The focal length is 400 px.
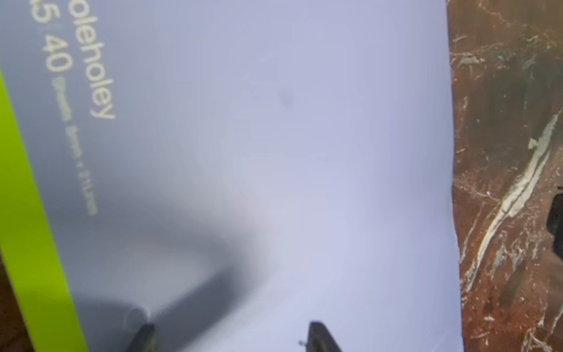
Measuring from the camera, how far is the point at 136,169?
89 mm

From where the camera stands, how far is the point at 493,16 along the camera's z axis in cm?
17.4

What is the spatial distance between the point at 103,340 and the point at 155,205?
0.03 m

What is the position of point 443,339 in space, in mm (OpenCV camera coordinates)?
(69, 64, 198)

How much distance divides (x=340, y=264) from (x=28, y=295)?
94mm

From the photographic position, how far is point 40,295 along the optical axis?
8.3 cm

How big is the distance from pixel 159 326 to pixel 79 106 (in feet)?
0.18

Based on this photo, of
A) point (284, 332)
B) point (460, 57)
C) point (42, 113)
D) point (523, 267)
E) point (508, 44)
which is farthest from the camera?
point (523, 267)

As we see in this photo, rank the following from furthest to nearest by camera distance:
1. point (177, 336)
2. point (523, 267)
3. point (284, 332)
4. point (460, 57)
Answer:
point (523, 267) > point (460, 57) > point (284, 332) > point (177, 336)

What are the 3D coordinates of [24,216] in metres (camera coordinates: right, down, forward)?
(-0.053, 0.008, 0.078)

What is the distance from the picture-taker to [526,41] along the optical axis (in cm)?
19.5

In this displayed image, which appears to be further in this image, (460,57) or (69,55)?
(460,57)

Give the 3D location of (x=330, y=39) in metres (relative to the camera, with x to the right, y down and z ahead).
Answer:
(0.014, -0.039, 0.118)

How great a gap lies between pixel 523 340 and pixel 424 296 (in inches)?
4.44

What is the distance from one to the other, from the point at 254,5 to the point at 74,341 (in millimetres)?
86

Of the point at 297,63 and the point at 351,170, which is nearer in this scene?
the point at 297,63

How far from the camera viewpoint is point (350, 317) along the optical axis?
152mm

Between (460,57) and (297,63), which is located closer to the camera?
(297,63)

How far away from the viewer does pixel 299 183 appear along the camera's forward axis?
0.12 meters

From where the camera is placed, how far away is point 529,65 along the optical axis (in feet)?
0.66

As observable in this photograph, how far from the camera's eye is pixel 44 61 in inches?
2.84

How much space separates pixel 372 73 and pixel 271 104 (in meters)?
0.04

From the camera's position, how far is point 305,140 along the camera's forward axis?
120mm
